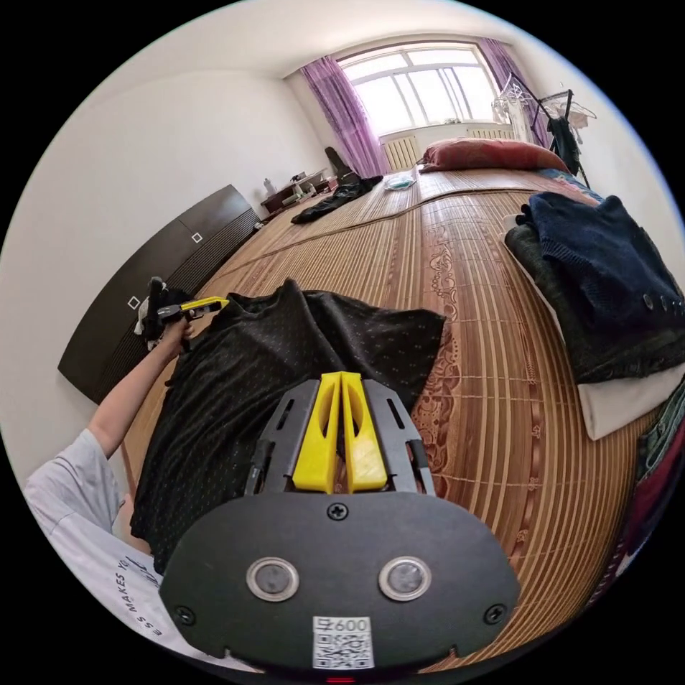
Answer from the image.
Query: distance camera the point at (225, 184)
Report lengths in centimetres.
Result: 155.1cm
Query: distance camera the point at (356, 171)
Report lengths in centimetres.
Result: 300.2cm
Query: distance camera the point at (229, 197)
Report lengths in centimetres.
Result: 159.7cm
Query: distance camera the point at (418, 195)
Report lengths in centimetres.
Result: 57.2cm
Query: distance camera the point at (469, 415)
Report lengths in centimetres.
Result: 17.3cm
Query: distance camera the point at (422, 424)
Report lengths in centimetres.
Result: 19.7cm
